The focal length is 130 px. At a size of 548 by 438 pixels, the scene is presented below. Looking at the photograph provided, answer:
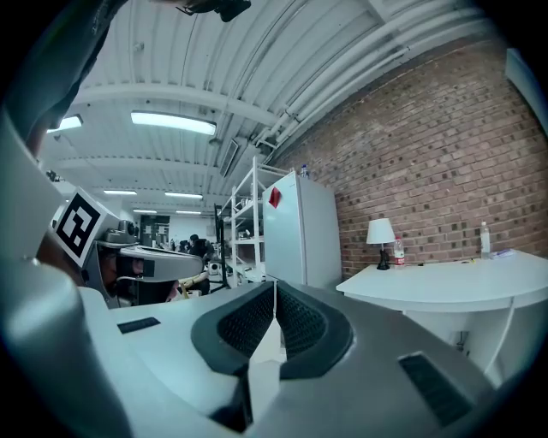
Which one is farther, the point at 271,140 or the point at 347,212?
the point at 271,140

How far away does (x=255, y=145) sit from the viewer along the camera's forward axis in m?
1.996

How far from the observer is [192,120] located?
1229mm

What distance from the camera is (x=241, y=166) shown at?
2522 millimetres

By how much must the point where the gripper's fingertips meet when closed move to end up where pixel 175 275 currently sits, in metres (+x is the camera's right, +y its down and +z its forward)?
(-0.111, 0.015, 0.018)

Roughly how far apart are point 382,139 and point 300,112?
102.4cm

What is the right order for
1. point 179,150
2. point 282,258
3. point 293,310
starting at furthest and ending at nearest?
1. point 179,150
2. point 282,258
3. point 293,310

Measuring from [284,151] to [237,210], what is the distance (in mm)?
1280

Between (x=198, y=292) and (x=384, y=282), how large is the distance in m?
2.096

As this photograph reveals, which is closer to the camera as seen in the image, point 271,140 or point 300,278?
point 300,278

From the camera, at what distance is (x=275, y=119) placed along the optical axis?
164.6 cm

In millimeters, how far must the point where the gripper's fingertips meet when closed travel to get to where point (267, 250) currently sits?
1115

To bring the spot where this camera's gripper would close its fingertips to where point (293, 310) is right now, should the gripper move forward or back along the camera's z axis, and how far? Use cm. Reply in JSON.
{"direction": "back", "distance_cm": 3.1}

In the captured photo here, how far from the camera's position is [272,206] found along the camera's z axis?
1156 millimetres

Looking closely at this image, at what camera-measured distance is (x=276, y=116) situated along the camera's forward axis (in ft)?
5.501

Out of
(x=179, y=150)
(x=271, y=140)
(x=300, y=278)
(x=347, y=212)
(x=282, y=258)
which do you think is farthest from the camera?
(x=179, y=150)

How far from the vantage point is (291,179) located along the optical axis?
957mm

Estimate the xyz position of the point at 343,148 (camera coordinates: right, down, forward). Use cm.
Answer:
(73.1, -73.5, 118.0)

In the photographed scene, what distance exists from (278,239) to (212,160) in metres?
2.641

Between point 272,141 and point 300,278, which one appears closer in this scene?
point 300,278

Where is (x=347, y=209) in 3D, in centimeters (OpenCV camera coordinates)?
(70.5, -8.5, 116.3)

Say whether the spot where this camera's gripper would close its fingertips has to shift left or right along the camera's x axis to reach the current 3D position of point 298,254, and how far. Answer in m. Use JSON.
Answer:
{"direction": "right", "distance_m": 0.170}

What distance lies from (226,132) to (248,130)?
0.397 metres

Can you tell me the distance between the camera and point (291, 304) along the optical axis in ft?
0.257

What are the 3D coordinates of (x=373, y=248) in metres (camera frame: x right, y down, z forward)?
(0.838, 0.260, 0.926)

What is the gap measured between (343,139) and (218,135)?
202.8cm

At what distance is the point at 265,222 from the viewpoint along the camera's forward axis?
1.239 meters
